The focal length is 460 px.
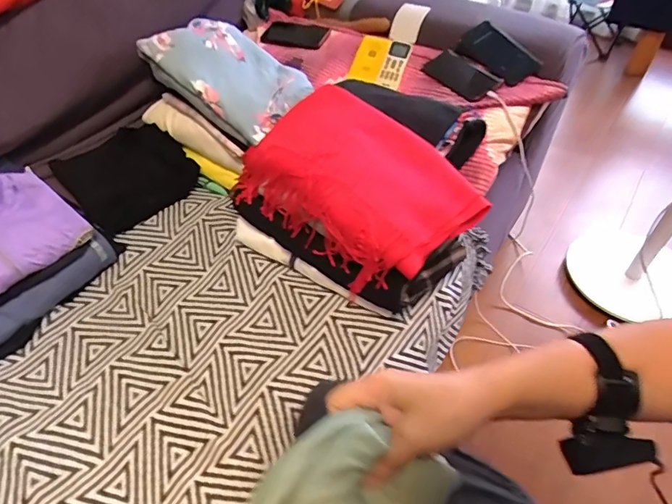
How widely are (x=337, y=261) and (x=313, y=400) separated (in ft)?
0.656

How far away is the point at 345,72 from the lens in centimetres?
95.7

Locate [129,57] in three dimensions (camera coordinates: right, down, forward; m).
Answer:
(-0.380, -0.357, 0.850)

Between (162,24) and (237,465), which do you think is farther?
(162,24)

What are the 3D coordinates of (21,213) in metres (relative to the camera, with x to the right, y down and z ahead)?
(-0.478, -0.058, 0.703)

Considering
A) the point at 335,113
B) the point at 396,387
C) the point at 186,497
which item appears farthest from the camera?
the point at 335,113

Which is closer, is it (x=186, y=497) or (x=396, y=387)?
(x=396, y=387)

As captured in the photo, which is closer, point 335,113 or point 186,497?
point 186,497

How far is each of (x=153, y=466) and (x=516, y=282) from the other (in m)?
1.060

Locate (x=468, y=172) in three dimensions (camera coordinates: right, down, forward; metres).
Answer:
(0.251, -0.149, 0.871)

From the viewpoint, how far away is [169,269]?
0.808m

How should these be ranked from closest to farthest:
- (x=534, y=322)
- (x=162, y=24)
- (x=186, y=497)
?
(x=186, y=497) → (x=162, y=24) → (x=534, y=322)

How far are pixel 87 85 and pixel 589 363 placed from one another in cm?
89.9

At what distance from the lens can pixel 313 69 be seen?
3.196ft

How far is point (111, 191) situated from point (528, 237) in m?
1.141

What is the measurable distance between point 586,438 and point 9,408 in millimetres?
697

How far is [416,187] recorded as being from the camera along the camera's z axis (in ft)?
2.158

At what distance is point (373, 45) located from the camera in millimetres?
946

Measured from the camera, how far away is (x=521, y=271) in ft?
4.435

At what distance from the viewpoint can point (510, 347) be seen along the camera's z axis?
1.202m

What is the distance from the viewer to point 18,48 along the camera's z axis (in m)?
0.768

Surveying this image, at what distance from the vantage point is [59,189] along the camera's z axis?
2.766ft

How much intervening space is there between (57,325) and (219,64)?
0.506 metres
